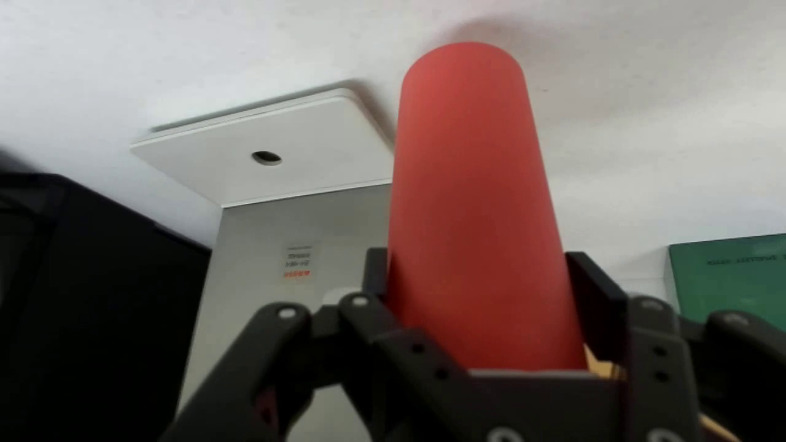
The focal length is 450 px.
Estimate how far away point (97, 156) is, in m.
0.370
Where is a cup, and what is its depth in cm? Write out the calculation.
Position in the image: (470, 185)
Endpoints: (389, 235), (551, 199)
Span in pixels = sqrt((551 - 389)^2 + (235 - 199)^2) = 166 px
Actual span ≈ 6.1 cm
Distance from the camera = focal length * actual span / span in pixels = 450 * 6.1 / 166 = 16.5 cm
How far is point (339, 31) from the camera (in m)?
0.236
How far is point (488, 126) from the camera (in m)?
0.172
